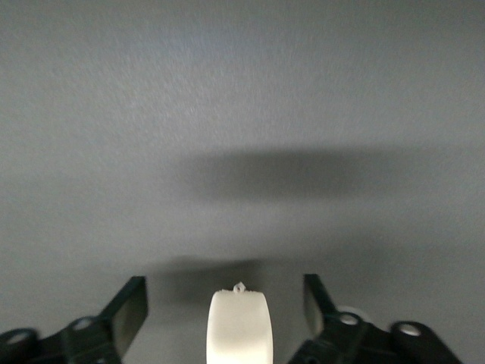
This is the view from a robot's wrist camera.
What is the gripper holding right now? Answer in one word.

Nothing

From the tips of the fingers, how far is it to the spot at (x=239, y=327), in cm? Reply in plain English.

Looks like 2.7 centimeters.

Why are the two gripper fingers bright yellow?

The gripper fingers are black, not bright yellow.

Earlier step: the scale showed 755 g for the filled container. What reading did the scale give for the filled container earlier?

755 g

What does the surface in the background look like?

It is a plain, smooth grey surface with soft shadows on it.

